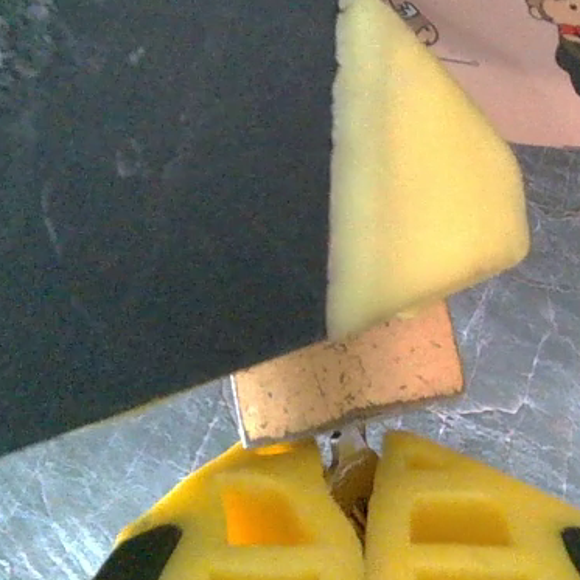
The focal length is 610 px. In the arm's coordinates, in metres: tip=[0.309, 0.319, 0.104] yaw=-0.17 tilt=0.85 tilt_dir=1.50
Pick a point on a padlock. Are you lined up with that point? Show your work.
Padlock: pixel (352, 384)
Going straight down, the gripper lands at: (405, 469)
Gap right in the picture ≈ 0.000 m
Gap up in the picture ≈ 0.008 m
Picture right, in the arm's axes = (cos(yaw), sin(yaw)) = (cos(-0.17), sin(-0.17)) = (0.986, -0.169)
Picture up, in the arm's axes = (-sin(yaw), cos(yaw)) = (0.169, 0.986)
Move = gap right × picture right + gap up × picture up = 0.000 × (0.986, -0.169) + 0.008 × (0.169, 0.986) = (0.001, 0.008) m
Target = tip + move = (0.309, 0.319) + (0.001, 0.008) = (0.310, 0.327) m
Length of the move = √(0.001² + 0.008²) = 0.008 m
Lined up (within 0.02 m)? 0.008 < 0.02, so yes
